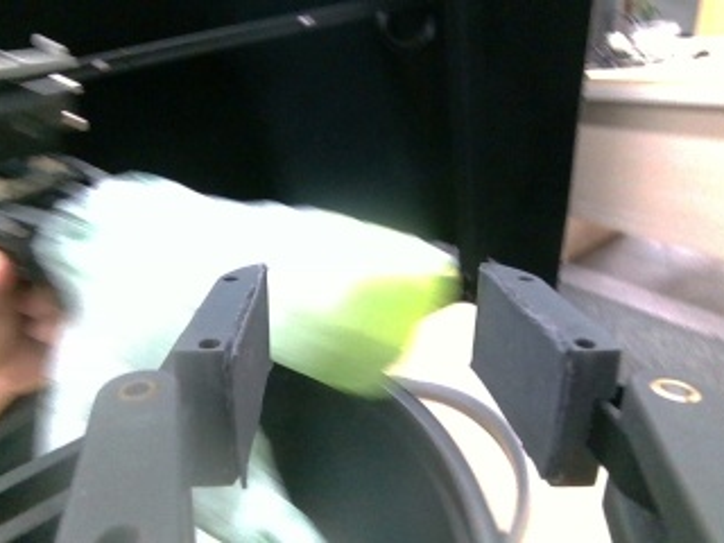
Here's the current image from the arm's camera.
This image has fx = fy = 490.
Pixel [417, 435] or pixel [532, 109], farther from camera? Pixel [532, 109]
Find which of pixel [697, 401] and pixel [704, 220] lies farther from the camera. Pixel [704, 220]
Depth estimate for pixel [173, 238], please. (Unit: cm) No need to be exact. About 17 cm
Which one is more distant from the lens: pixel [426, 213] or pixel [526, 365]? Pixel [426, 213]
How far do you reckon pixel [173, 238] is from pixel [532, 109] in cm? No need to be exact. About 141 cm
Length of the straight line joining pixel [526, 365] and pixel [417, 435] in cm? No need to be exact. About 12 cm
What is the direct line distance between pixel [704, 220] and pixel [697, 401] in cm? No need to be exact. About 171 cm
